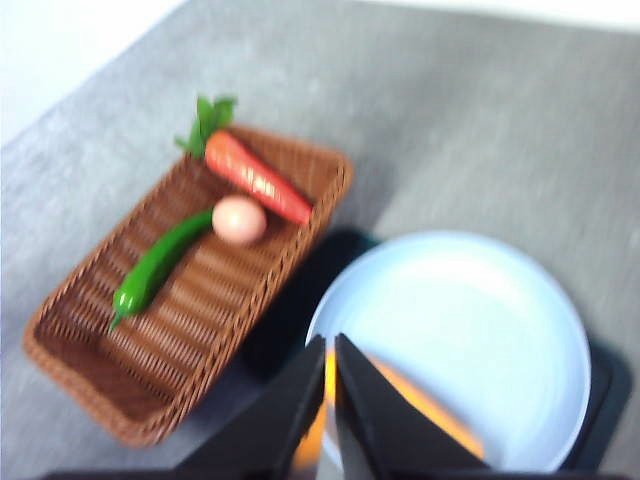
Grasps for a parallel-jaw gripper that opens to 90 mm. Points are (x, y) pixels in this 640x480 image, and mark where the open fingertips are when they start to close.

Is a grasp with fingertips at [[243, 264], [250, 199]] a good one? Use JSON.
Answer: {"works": false, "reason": "blocked"}

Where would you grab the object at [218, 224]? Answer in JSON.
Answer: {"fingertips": [[213, 230], [278, 224]]}

